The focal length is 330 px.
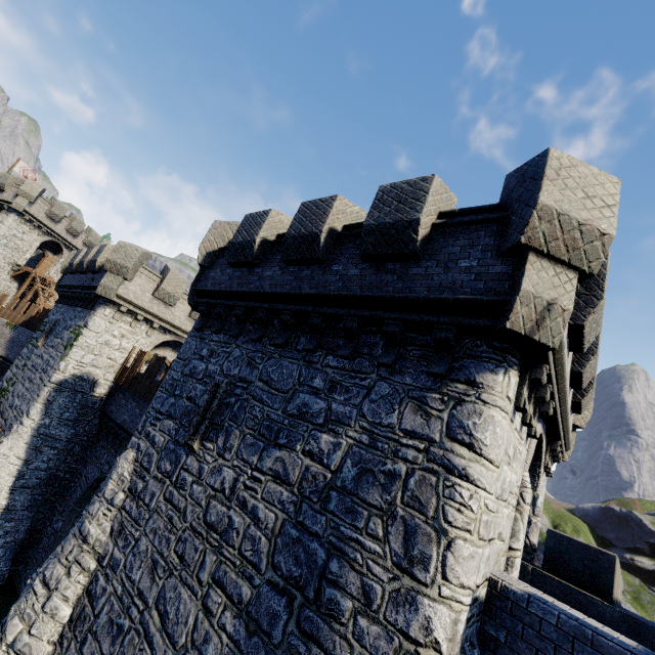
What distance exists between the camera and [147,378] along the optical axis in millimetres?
16500

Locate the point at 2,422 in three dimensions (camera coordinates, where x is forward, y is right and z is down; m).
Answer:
(17.66, -17.52, 5.10)

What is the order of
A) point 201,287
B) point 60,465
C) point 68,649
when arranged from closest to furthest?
point 68,649 → point 201,287 → point 60,465

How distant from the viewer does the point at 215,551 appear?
21.3ft

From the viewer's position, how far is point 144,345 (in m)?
19.7

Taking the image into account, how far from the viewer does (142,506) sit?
8281 millimetres

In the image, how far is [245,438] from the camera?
24.5ft

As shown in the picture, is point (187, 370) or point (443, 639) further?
point (187, 370)

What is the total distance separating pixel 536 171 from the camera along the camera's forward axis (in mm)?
5418

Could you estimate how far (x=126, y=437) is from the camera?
51.1 ft

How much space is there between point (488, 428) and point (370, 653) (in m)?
3.44

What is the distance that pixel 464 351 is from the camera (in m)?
5.63

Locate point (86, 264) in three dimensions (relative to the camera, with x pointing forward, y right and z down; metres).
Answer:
(20.70, -15.24, -3.98)

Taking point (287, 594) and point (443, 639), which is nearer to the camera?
point (443, 639)

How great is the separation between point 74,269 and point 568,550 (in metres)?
28.8

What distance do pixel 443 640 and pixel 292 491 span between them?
10.1 feet

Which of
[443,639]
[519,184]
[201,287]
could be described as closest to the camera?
[443,639]

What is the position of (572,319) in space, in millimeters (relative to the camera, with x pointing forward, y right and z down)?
(6539, 4894, -153)

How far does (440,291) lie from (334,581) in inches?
198

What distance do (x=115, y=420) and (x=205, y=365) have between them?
10.6 meters

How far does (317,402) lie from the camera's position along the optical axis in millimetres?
6812

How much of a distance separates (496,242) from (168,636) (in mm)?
9434

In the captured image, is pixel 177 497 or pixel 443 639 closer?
pixel 443 639
